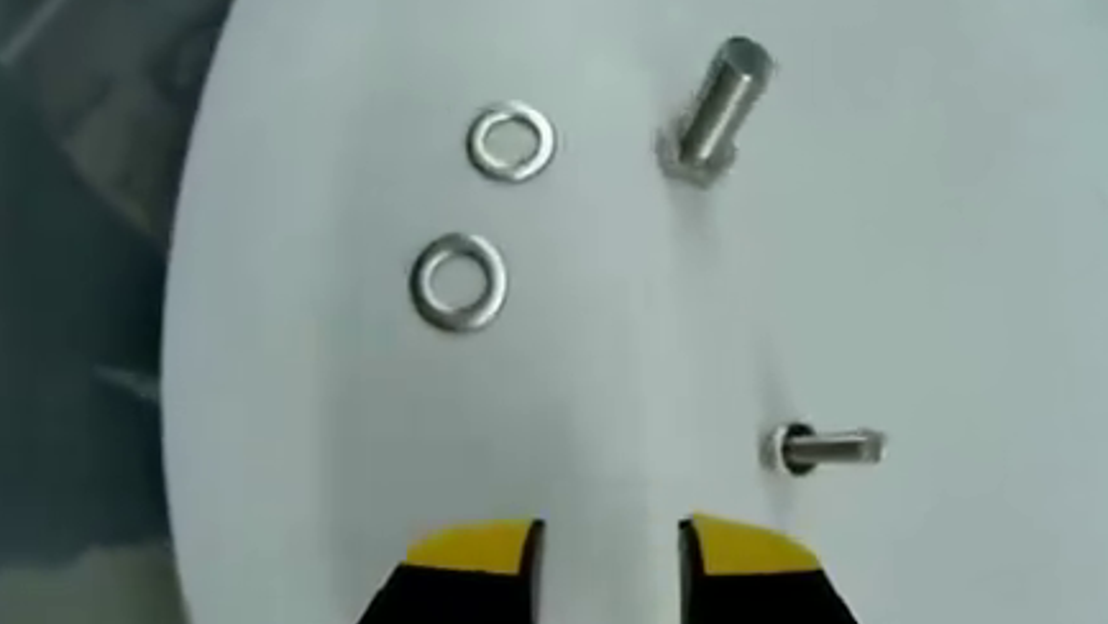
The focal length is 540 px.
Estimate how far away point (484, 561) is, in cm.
8.3
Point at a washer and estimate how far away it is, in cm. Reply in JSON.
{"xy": [459, 318], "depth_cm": 18.5}
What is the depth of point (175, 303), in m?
0.17
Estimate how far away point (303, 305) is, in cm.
18.1
